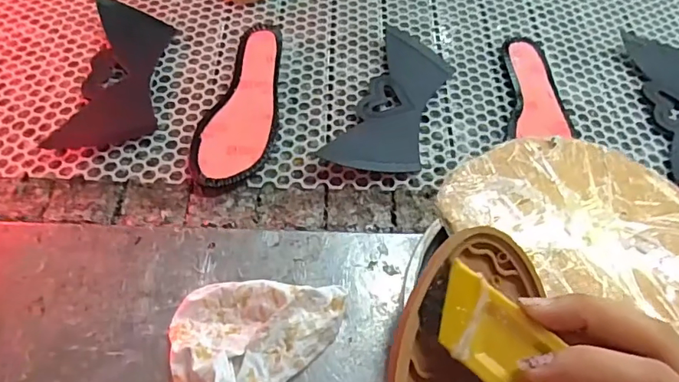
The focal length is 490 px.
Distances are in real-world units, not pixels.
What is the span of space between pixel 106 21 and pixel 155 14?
5.6 cm

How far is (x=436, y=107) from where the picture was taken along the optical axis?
1.785 ft

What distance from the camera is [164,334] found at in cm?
37.6

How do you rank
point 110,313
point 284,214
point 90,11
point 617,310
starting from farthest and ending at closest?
point 90,11 → point 284,214 → point 110,313 → point 617,310

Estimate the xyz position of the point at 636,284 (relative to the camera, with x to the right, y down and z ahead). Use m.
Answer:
(0.207, 0.065, 0.342)

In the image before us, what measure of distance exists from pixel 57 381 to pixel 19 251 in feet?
0.385

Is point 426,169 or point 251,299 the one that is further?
point 426,169

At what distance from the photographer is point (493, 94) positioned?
563mm

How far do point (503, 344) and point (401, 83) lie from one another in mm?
393

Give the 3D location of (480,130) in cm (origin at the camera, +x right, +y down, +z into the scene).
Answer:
(15.3, -6.6, 53.3)

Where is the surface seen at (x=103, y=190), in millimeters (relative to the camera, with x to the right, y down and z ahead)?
(-225, 0, 469)

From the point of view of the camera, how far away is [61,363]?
1.180 ft

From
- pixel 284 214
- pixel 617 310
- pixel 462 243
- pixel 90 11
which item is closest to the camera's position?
pixel 617 310

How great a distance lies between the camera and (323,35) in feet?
1.975

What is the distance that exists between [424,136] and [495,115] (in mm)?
90

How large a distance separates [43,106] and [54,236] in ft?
0.578

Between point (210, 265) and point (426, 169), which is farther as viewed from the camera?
point (426, 169)

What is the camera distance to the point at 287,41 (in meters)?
0.592

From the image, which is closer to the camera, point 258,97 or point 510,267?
point 510,267

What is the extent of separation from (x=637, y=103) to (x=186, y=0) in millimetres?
556

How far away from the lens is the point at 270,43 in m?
0.567

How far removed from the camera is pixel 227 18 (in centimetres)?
60.5

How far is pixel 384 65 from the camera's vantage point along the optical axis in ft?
1.885
